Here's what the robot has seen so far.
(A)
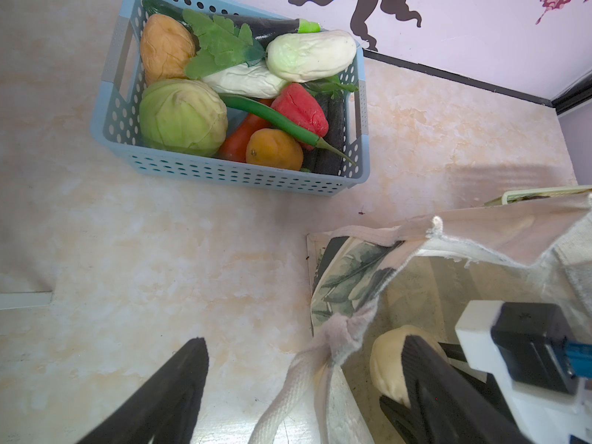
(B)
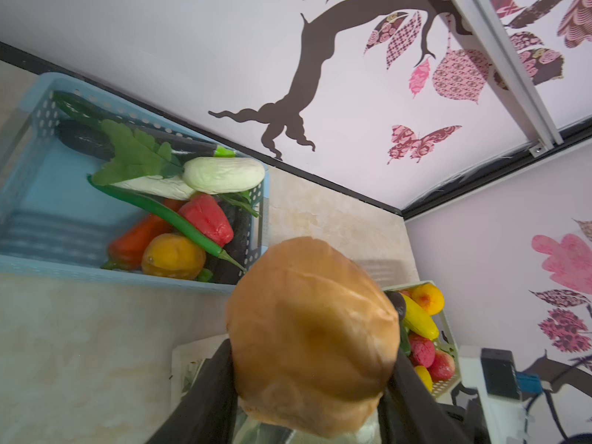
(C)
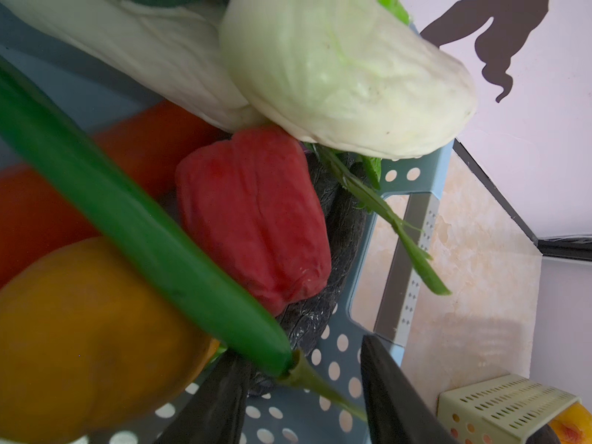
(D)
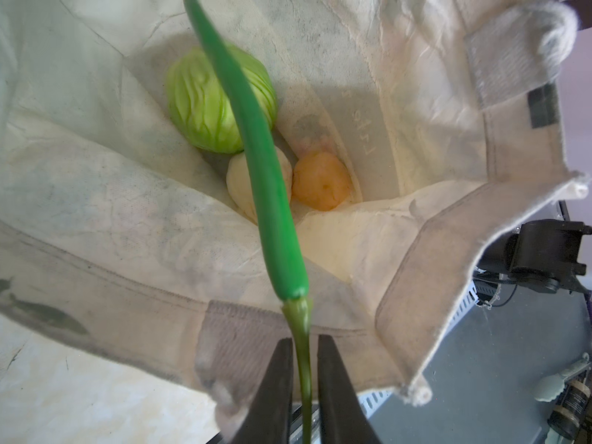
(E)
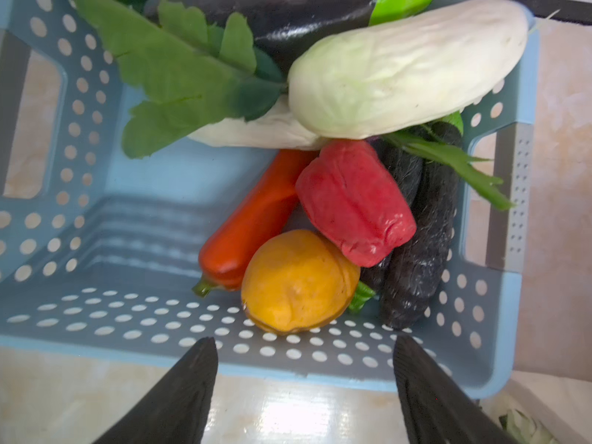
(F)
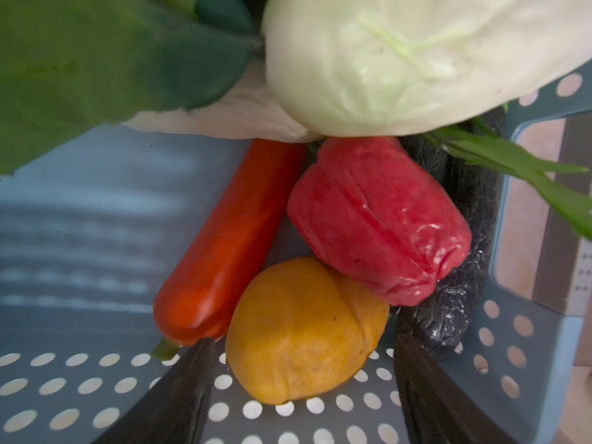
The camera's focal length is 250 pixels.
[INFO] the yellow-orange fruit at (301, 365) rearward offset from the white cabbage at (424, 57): 43 mm
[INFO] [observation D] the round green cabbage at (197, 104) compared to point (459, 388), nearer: the round green cabbage at (197, 104)
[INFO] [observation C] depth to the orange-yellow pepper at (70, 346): 67 mm
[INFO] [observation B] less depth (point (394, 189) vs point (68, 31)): point (68, 31)
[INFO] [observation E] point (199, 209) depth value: 208 mm
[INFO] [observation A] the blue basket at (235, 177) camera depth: 305 mm
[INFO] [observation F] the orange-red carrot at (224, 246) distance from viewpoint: 123 mm
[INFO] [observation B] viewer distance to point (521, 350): 611 mm
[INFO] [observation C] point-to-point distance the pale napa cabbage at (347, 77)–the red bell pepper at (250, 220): 55 mm
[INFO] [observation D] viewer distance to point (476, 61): 125 mm
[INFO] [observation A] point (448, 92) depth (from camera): 498 mm
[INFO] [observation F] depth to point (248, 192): 125 mm
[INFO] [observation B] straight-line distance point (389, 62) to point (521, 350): 713 mm
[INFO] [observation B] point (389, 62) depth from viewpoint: 432 mm
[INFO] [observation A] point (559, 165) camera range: 544 mm
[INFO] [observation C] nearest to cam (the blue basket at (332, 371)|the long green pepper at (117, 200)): the long green pepper
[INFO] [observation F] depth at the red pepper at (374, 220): 93 mm
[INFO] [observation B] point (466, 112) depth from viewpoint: 546 mm
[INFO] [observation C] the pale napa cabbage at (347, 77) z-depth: 72 mm
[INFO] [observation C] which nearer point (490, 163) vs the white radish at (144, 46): the white radish at (144, 46)
